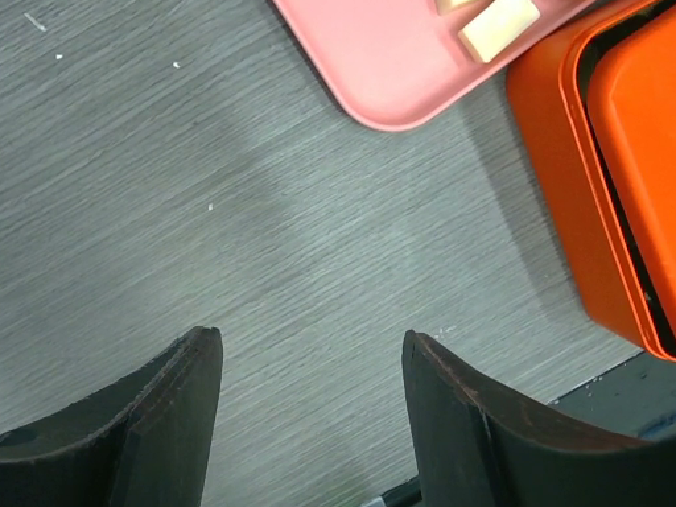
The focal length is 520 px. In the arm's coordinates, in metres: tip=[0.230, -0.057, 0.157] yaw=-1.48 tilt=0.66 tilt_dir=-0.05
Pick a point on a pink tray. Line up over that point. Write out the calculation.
Pink tray: at (392, 61)
Spot straight below the gripper: (284, 250)
Gap right in the image ≈ 0.056 m
Gap up in the image ≈ 0.100 m
Image right, in the arm's axes = (cos(yaw), sin(yaw)) = (cos(-1.48), sin(-1.48)) = (0.091, -0.996)
Image up, in the arm's axes = (-sin(yaw), cos(yaw)) = (0.996, 0.091)
Move = gap right × image right + gap up × image up = 0.056 × (0.091, -0.996) + 0.100 × (0.996, 0.091) = (0.105, -0.047) m
Goal = tip + move = (0.230, -0.057) + (0.105, -0.047) = (0.335, -0.104) m
Length of the move = √(0.105² + (-0.047)²) = 0.115 m
Lined up already (within 0.02 m)? 0.115 ≥ 0.02, so no
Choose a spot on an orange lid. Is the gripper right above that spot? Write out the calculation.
Orange lid: at (666, 94)
Spot straight below the gripper: (284, 250)
Gap right in the image ≈ 0.160 m
Gap up in the image ≈ 0.079 m
Image right, in the arm's axes = (cos(yaw), sin(yaw)) = (cos(-1.48), sin(-1.48)) = (0.091, -0.996)
Image up, in the arm's axes = (-sin(yaw), cos(yaw)) = (0.996, 0.091)
Move = gap right × image right + gap up × image up = 0.160 × (0.091, -0.996) + 0.079 × (0.996, 0.091) = (0.093, -0.152) m
Goal = tip + move = (0.230, -0.057) + (0.093, -0.152) = (0.323, -0.209) m
Length of the move = √(0.093² + (-0.152)²) = 0.178 m
Lined up (within 0.02 m)? 0.178 ≥ 0.02, so no
